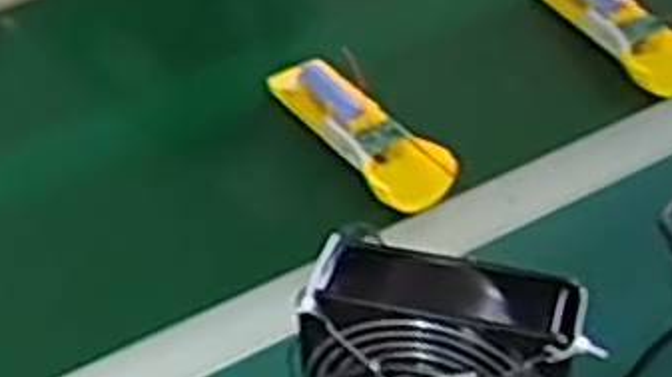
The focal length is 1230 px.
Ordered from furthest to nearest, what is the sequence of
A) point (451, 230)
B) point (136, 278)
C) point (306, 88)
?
1. point (136, 278)
2. point (306, 88)
3. point (451, 230)

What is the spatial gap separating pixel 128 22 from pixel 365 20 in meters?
0.224

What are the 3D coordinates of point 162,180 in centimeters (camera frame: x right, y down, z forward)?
(-15.0, -0.7, 106.1)

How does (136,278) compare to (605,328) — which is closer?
(605,328)

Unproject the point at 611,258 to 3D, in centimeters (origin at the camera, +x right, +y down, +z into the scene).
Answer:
(16.5, 4.2, 74.8)

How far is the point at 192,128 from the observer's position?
1.051 m

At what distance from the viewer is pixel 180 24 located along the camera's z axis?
3.819 ft

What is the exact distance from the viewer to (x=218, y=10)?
1.152 meters

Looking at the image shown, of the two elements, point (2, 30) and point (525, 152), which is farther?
point (2, 30)

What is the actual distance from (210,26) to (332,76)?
1.265ft

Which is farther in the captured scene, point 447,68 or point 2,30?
point 2,30

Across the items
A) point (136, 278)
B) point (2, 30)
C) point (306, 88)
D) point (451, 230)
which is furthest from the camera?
point (136, 278)

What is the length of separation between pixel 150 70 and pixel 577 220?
23.09 inches

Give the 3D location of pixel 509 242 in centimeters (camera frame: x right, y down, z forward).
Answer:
(10.2, 3.2, 73.4)

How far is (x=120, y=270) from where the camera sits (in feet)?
3.521

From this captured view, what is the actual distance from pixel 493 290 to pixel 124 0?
69.3cm

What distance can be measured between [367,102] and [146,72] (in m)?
0.467

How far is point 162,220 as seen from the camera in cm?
107.7

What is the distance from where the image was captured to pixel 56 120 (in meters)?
1.010

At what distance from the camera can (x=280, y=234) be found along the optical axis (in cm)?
109.6

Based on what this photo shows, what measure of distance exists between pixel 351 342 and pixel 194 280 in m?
0.572

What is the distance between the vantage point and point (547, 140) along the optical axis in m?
0.850

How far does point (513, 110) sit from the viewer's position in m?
0.851
